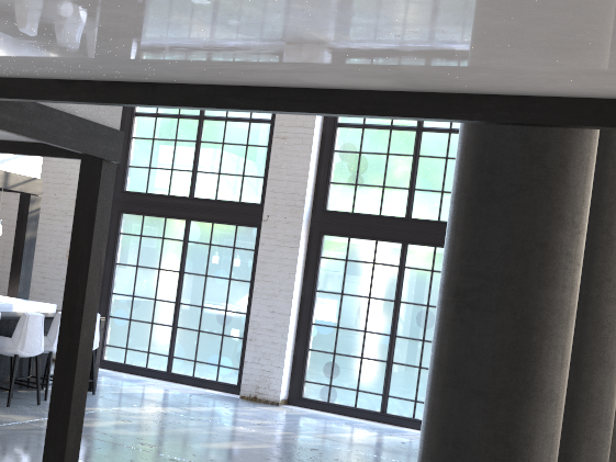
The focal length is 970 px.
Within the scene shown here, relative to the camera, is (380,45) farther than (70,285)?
No

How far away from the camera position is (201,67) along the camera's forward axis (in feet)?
10.2

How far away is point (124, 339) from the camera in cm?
1335

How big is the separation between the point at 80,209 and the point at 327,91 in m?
2.91

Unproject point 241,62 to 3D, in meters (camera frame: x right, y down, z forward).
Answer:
(-0.20, -0.51, 2.97)

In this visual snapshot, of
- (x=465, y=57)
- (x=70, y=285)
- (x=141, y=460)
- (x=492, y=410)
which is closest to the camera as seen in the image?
(x=465, y=57)

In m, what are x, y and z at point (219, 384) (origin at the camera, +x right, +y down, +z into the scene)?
(-1.17, 2.02, 12.71)

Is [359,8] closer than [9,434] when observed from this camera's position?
Yes

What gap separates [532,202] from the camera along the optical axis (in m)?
3.73

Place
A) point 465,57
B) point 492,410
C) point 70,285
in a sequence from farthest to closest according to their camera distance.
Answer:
point 70,285, point 492,410, point 465,57

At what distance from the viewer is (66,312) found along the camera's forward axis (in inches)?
226

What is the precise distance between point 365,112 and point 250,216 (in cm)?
962

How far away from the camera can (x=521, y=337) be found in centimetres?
371

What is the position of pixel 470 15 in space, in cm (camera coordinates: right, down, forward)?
(36, -48, 223)

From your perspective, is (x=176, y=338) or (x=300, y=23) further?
(x=176, y=338)

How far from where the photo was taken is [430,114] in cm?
311

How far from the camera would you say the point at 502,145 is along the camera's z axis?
377cm

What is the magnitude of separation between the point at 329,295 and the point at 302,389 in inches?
48.5

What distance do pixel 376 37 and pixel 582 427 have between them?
185 inches

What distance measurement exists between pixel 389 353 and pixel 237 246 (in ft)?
8.11

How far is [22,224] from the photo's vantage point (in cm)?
1118

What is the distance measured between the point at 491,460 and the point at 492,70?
1.61 m

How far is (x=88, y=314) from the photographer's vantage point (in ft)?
18.9
